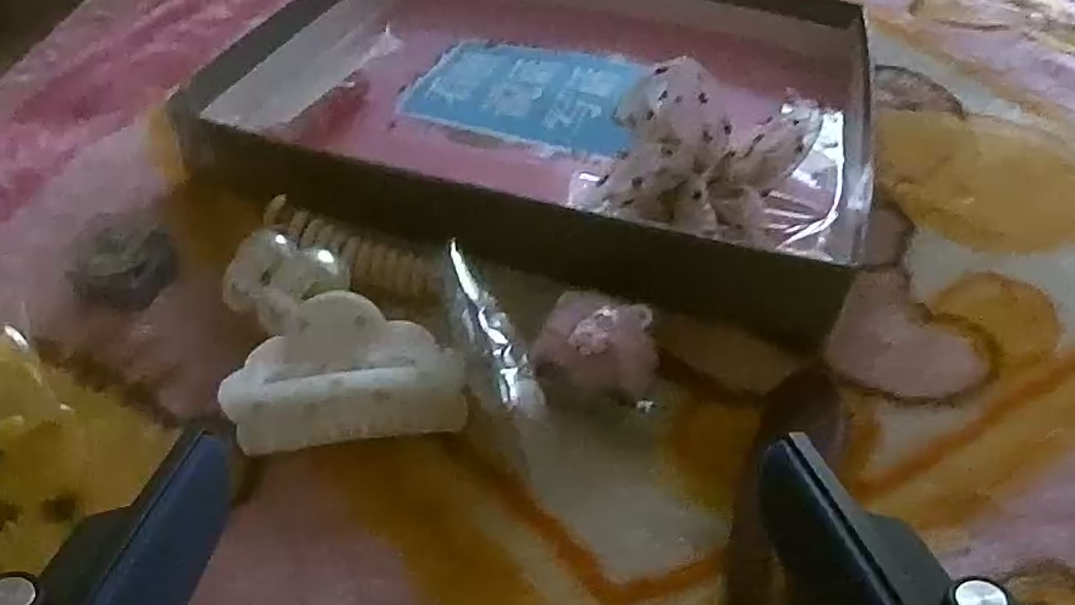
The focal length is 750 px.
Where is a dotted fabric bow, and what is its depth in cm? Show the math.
Pixel: (687, 171)
Opposite edges: (629, 130), (788, 174)
Span in pixels = √((788 − 629)² + (174 − 130)²) = 165 px
Physical span ≈ 6.8 cm
Depth = focal length × physical span / span in pixels = 750 × 6.8 / 165 = 30.9 cm
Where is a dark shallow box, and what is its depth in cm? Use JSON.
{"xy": [240, 99], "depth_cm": 36.8}
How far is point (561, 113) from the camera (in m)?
0.358
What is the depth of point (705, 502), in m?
0.209
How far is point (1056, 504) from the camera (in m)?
0.190
